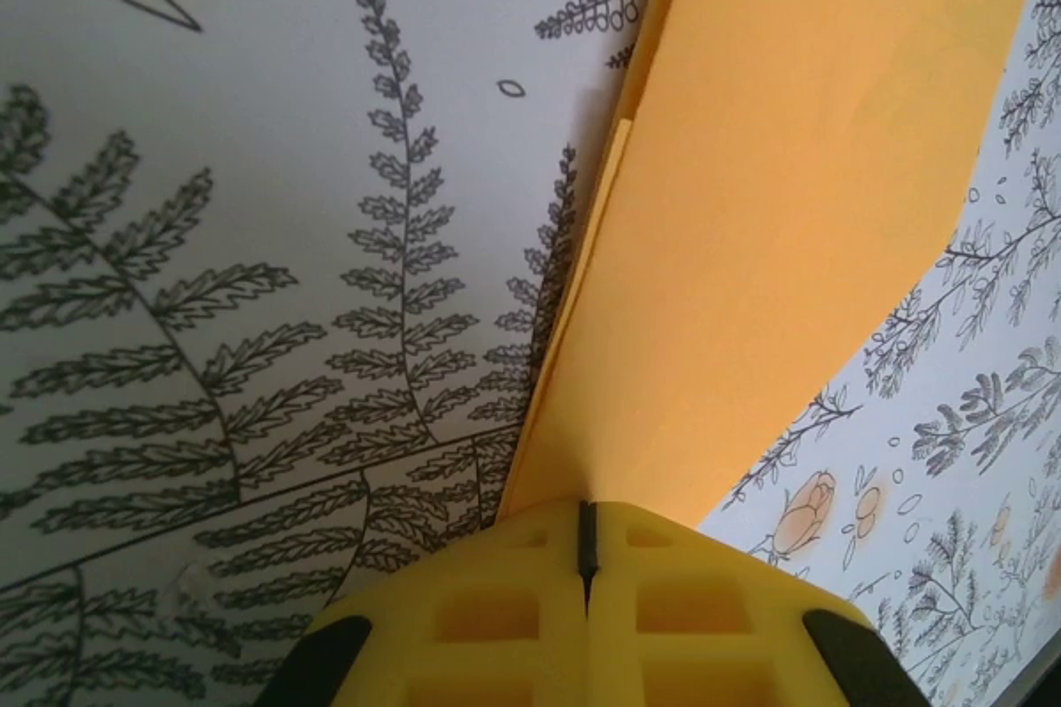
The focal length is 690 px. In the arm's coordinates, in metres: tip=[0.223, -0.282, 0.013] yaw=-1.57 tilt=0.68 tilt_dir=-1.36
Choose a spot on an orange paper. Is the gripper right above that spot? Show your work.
Orange paper: pixel (833, 16)
Spot straight below the gripper: (575, 526)
Gap right in the picture ≈ 0.045 m
Gap up in the picture ≈ 0.067 m
Picture right, in the arm's axes = (cos(yaw), sin(yaw)) = (cos(-1.57), sin(-1.57)) = (0.001, -1.000)
Picture up, in the arm's axes = (-sin(yaw), cos(yaw)) = (1.000, 0.001)
Move = gap right × picture right + gap up × picture up = 0.045 × (0.001, -1.000) + 0.067 × (1.000, 0.001) = (0.067, -0.045) m
Target = tip + move = (0.223, -0.282) + (0.067, -0.045) = (0.290, -0.327) m
Length of the move = √(0.067² + (-0.045)²) = 0.081 m
Lined up (within 0.02 m)? 0.081 ≥ 0.02, so no
